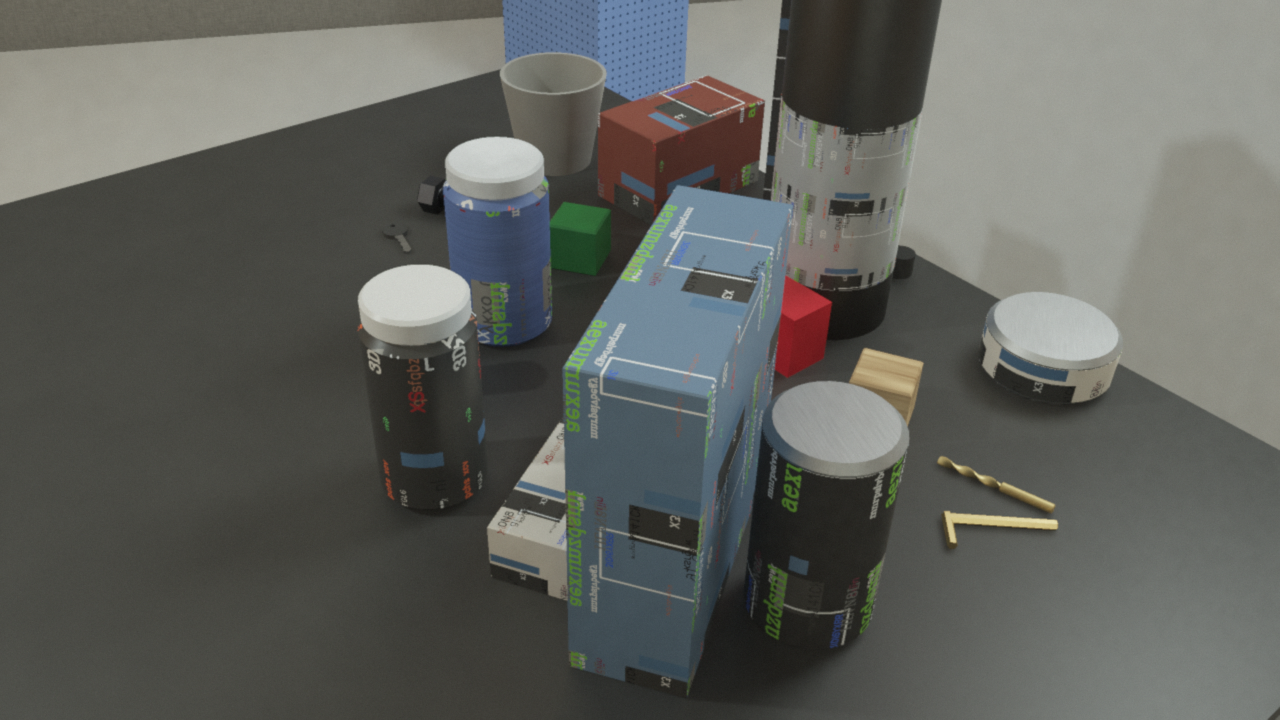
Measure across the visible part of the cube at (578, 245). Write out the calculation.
Actual size ≈ 5.0 cm
Endpoints: (574, 272), (585, 205)
Size in pixels = √((585 − 574)² + (272 − 205)²) = 68 px
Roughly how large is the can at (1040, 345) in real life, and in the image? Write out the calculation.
Actual size ≈ 8.2 cm
Endpoints: (983, 331), (1116, 364)
Size in pixels = √((1116 − 983)² + (364 − 331)²) = 137 px
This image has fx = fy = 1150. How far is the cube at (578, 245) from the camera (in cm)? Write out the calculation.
Depth = focal length × actual size ÷ size in pixels = 1150 × 5.0 ÷ 68 = 84.6 cm
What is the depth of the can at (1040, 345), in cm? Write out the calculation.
Depth = focal length × actual size ÷ size in pixels = 1150 × 8.2 ÷ 137 = 68.8 cm
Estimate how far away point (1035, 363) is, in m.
0.714
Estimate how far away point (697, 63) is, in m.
2.932
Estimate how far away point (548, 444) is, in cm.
63.1
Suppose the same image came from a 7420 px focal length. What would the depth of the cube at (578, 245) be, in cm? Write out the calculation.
Depth = focal length × actual size ÷ size in pixels = 7420 × 5.0 ÷ 68 = 545.6 cm
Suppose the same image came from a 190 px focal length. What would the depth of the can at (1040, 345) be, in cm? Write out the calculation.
Depth = focal length × actual size ÷ size in pixels = 190 × 8.2 ÷ 137 = 11.4 cm
